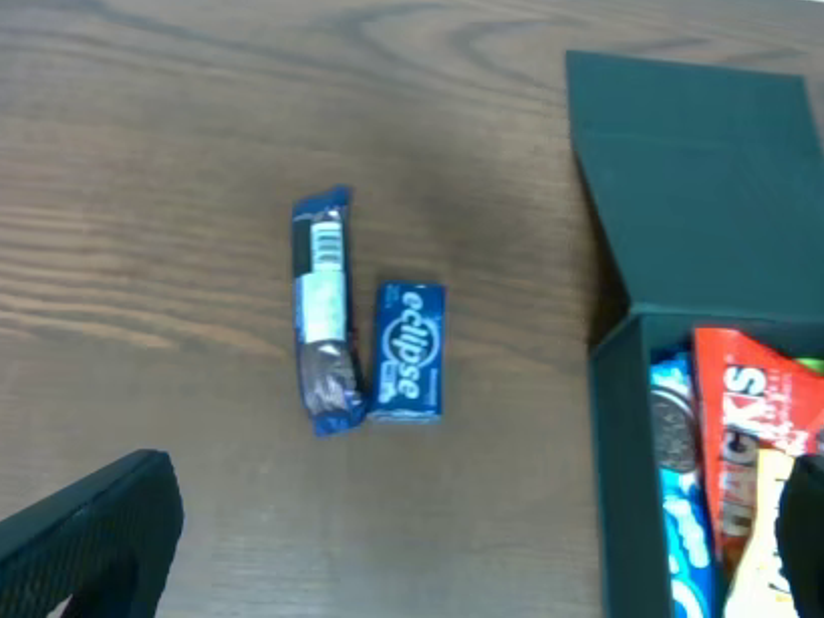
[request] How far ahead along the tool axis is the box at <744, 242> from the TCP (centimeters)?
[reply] Close to 28.4cm.
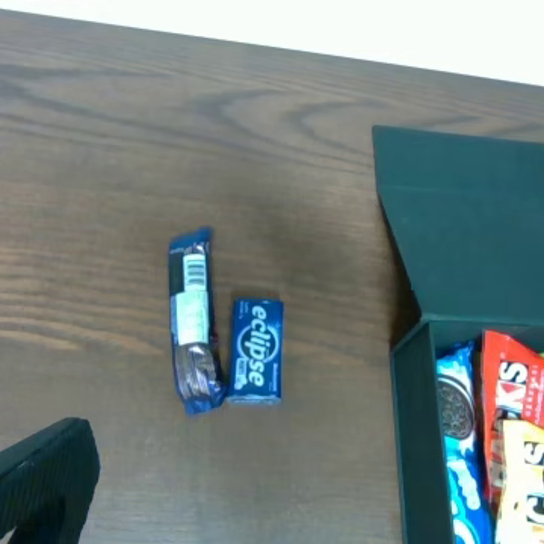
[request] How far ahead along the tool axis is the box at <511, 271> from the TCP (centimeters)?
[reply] Close to 28.2cm.
